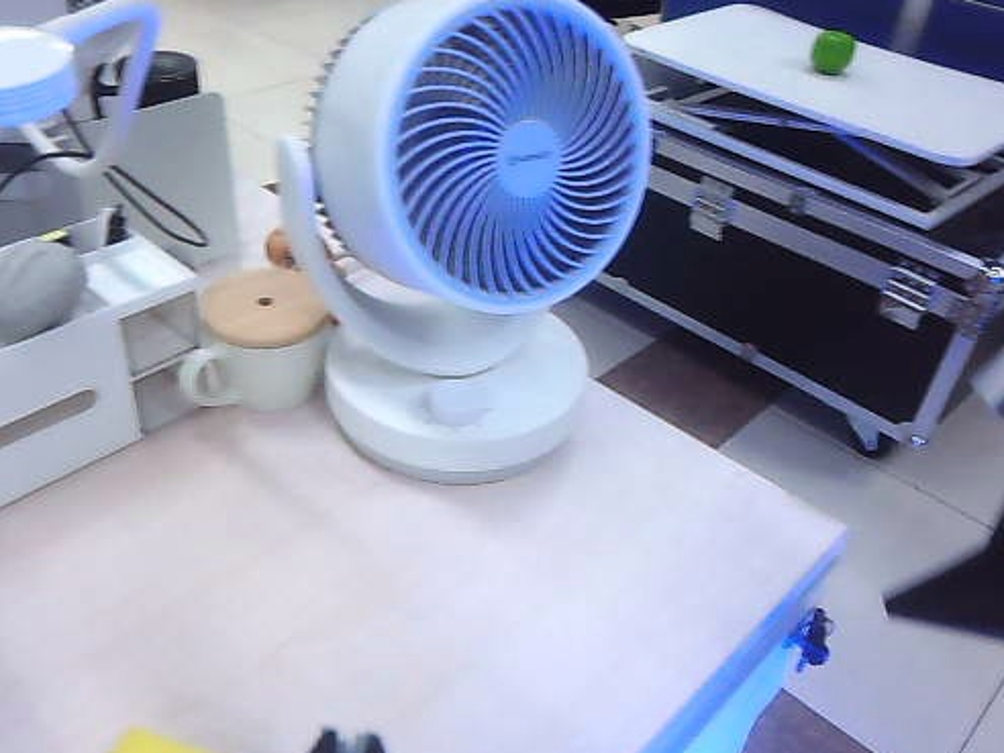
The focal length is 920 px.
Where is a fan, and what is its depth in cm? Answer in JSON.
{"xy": [474, 162], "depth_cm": 55.3}
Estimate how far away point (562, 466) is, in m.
0.703
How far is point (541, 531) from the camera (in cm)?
64.9
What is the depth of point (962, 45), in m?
1.890
